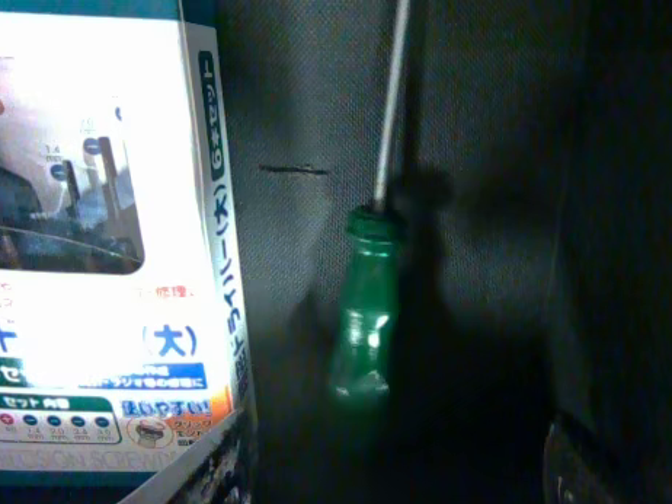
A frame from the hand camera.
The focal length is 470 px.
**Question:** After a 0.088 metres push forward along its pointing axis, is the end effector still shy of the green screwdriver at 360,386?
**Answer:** no

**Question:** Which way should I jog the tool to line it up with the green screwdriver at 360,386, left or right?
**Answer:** left

